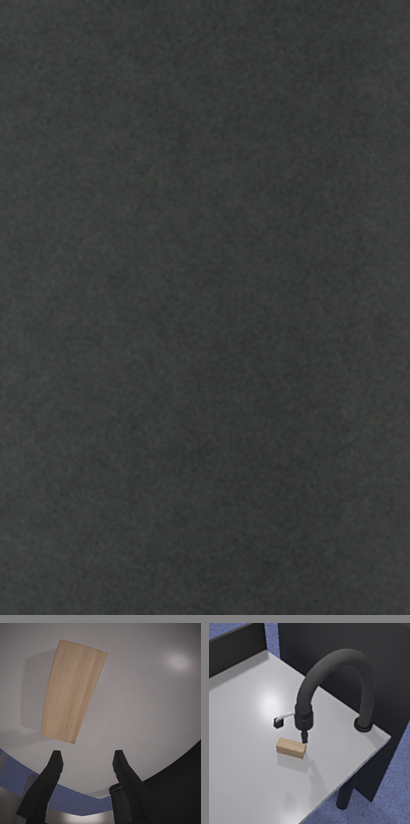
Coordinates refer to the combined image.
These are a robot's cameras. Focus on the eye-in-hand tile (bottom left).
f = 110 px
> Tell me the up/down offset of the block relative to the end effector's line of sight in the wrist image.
0.070m up.
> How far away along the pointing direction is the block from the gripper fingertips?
Roughly 0.028m.
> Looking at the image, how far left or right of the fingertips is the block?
0.018m to the left.
